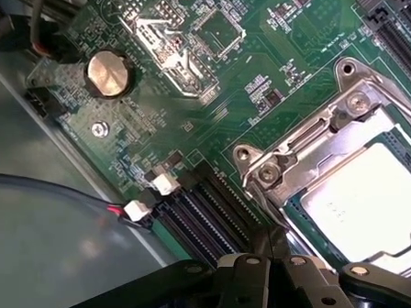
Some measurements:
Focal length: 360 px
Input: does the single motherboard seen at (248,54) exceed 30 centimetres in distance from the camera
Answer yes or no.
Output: No
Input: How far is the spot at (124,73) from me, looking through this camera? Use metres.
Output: Somewhere near 0.162 metres.
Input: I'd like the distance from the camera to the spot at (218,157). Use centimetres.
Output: The depth is 16.4 centimetres.
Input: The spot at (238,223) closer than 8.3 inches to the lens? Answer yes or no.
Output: Yes
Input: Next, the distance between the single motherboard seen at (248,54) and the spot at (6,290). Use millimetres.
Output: Approximately 120 millimetres.
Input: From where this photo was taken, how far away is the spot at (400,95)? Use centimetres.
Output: The spot at (400,95) sits about 13.2 centimetres away.
